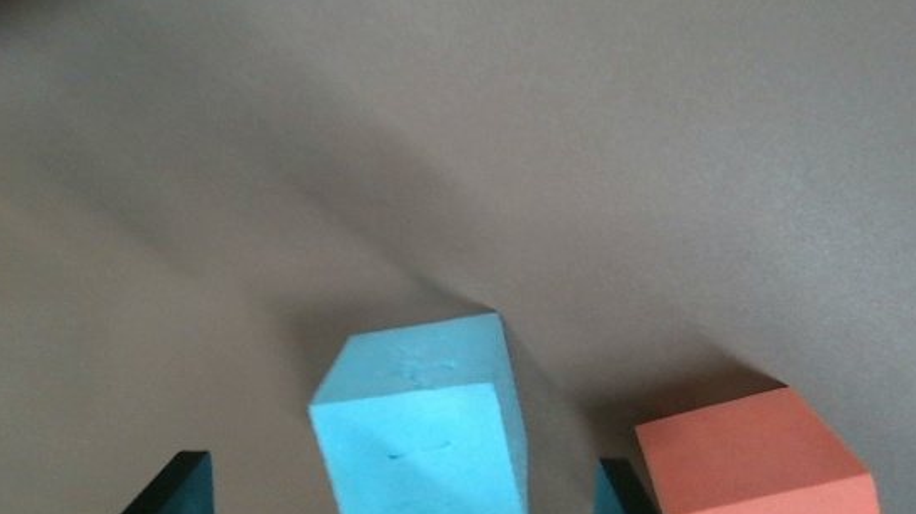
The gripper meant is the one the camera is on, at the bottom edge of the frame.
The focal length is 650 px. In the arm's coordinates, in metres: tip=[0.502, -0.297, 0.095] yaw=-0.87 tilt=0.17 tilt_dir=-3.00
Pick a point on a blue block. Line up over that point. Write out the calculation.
Blue block: pixel (415, 417)
Where the gripper would land: (425, 408)
Offset right in the image ≈ -0.004 m
Offset up in the image ≈ -0.003 m
Image right, in the arm's axes = (cos(yaw), sin(yaw)) = (cos(-0.87), sin(-0.87)) = (0.645, -0.764)
Image up, in the arm's axes = (-sin(yaw), cos(yaw)) = (0.764, 0.645)
Move = offset right × image right + offset up × image up = -0.004 × (0.645, -0.764) + (-0.003) × (0.764, 0.645) = (-0.005, 0.001) m
Target = tip + move = (0.502, -0.297) + (-0.005, 0.001) = (0.497, -0.296) m
Distance to move = √((-0.005)² + 0.001²) = 0.005 m
Lined up before moving (within 0.02 m)? 0.005 < 0.02, so yes
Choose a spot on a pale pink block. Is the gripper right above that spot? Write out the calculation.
Pale pink block: pixel (752, 472)
Where the gripper would land: (425, 408)
Offset right in the image ≈ 0.107 m
Offset up in the image ≈ -0.027 m
Image right, in the arm's axes = (cos(yaw), sin(yaw)) = (cos(-0.87), sin(-0.87)) = (0.645, -0.764)
Image up, in the arm's axes = (-sin(yaw), cos(yaw)) = (0.764, 0.645)
Move = offset right × image right + offset up × image up = 0.107 × (0.645, -0.764) + (-0.027) × (0.764, 0.645) = (0.048, -0.099) m
Target = tip + move = (0.502, -0.297) + (0.048, -0.099) = (0.550, -0.396) m
Distance to move = √(0.048² + (-0.099)²) = 0.110 m
Lined up (within 0.02 m)? 0.110 ≥ 0.02, so no
